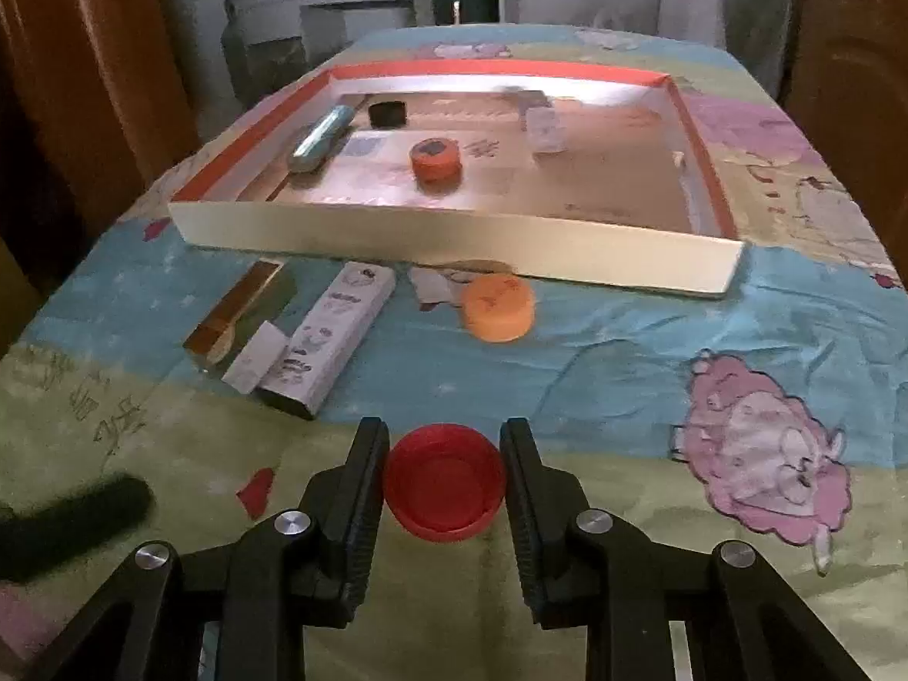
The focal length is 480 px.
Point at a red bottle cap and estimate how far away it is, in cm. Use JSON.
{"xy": [445, 481], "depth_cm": 11.3}
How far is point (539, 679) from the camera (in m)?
0.10
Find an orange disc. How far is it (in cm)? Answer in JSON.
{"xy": [496, 304], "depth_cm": 18.8}
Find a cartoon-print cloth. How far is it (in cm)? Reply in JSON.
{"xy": [783, 415], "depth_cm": 14.8}
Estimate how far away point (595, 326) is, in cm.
18.8
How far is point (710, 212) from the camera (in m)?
0.21
